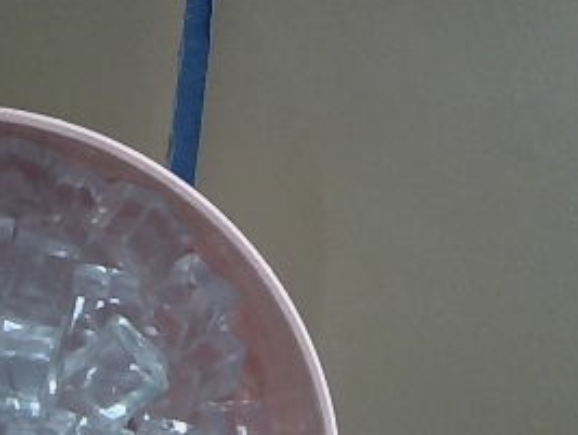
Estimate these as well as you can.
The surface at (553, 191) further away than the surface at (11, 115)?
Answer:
Yes
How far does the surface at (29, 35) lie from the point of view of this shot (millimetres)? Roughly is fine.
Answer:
341 mm
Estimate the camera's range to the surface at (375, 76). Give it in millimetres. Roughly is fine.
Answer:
353 mm
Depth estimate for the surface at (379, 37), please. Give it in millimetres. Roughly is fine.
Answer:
351 mm
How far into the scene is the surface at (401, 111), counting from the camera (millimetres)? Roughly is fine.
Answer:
355 mm
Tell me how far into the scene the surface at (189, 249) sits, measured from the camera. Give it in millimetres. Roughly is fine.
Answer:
310 mm
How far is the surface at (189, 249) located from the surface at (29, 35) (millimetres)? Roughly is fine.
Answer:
100 mm
